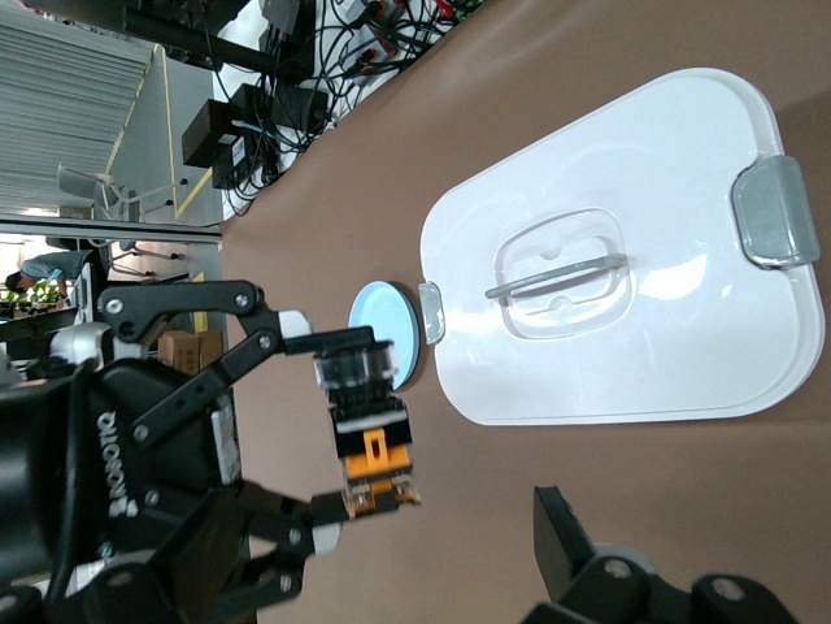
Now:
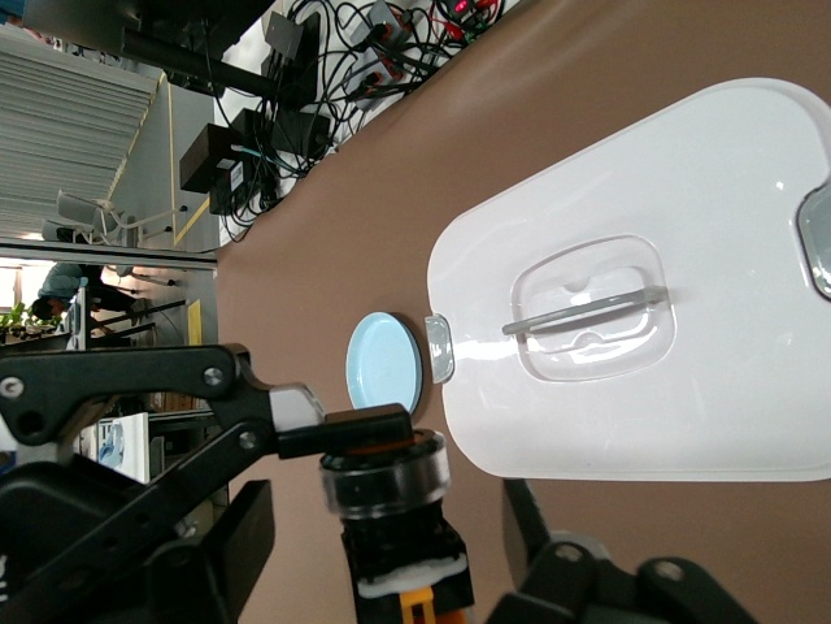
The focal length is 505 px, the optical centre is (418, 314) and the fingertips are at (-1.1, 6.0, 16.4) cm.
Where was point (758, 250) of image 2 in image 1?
[701, 221]
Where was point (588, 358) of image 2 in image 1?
[560, 318]
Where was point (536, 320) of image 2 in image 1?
[516, 284]
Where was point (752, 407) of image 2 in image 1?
[693, 356]
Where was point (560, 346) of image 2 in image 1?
[536, 308]
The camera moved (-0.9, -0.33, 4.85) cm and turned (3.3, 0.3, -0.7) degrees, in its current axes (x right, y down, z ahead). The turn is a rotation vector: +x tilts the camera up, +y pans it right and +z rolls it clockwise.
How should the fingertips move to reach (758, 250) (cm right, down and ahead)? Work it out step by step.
Match in image 1: (701, 221)
Lens distortion: small
Corrected for the turn = (701, 221) rotated by (-3.3, -0.3, 0.7) degrees = (696, 254)
Parallax in x = 696 − 758 = -62 px
Pixels from centre = 696 − 418 = 278 px
Depth = (focal length × move right − pixels from centre × move ahead) ÷ parallax = (505 × (-0.9) − 278 × 4.85) ÷ (-62) = (-454.5 − 1348.3) ÷ (-62) = -1802.8 ÷ (-62) = 29.1 cm
Right of the camera ≈ 19.9 cm
Down from the camera ≈ -3.7 cm
From the fingertips = (right, down, depth) − fingertips = (19.9, -3.7, 29.1) − (-1.1, 6.0, 16.4) = (21.0, -9.7, 12.7) cm
Would the fingertips close on that exact spot? no
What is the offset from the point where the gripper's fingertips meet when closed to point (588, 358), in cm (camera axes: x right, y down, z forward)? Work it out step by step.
Match in image 1: (560, 318)
Lens distortion: small
Corrected for the turn = (560, 318) rotated by (-3.3, -0.3, 0.7) degrees = (557, 349)
Parallax in x = 557 − 588 = -31 px
Pixels from centre = 557 − 418 = 139 px
Depth = (focal length × move right − pixels from centre × move ahead) ÷ parallax = (505 × (-0.9) − 139 × 4.85) ÷ (-31) = (-454.5 − 674.15) ÷ (-31) = -1128.65 ÷ (-31) = 36.4 cm
Right of the camera = (x − centre x) × depth ÷ focal length = (588 − 418) × 36.4 ÷ 505 = 12.3 cm
Down from the camera = (y − centre y) × depth ÷ focal length = (358 − 314) × 36.4 ÷ 505 = 3.2 cm
From the fingertips = (right, down, depth) − fingertips = (12.3, 3.2, 36.4) − (-1.1, 6.0, 16.4) = (13.4, -2.8, 20.0) cm
Would the fingertips close on that exact spot? no
